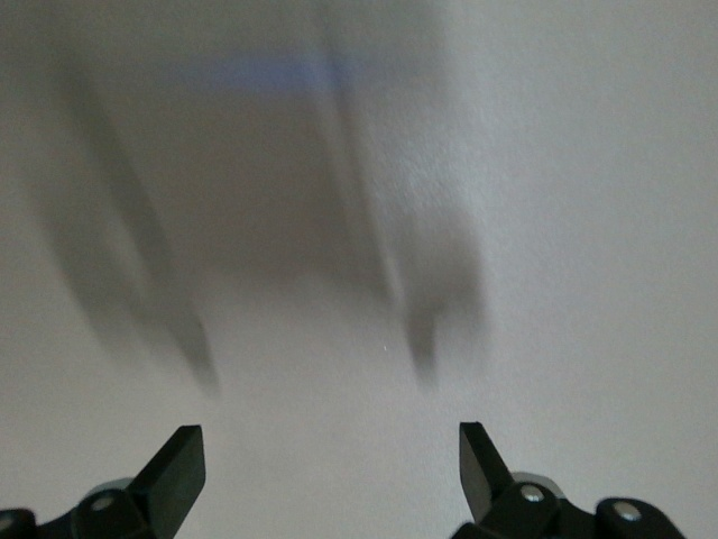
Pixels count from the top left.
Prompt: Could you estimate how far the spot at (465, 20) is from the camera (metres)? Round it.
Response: 0.13 metres

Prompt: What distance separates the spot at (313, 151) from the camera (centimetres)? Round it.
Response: 14 centimetres

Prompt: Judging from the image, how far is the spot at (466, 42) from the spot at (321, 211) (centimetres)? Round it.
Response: 7 centimetres

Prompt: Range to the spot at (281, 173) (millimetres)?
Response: 146 millimetres

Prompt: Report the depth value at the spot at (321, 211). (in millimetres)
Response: 152 millimetres

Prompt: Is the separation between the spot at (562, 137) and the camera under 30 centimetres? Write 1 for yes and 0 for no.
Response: 1

